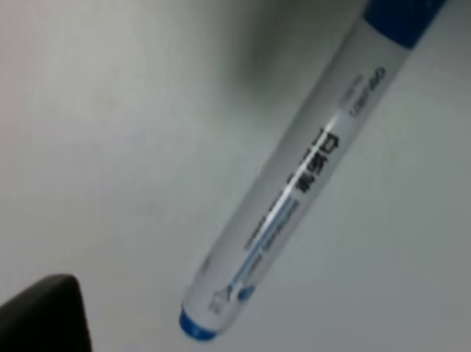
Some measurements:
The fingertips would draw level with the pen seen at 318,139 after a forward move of 0.054 meters.
